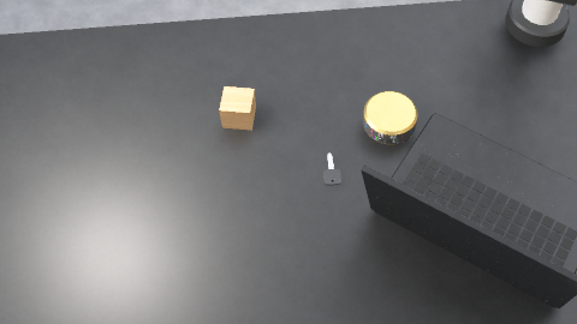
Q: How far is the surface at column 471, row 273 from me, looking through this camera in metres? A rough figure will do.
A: 1.05m
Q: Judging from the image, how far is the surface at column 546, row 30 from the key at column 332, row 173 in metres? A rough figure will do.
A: 0.46m
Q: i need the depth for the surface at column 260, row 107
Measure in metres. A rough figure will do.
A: 1.21m
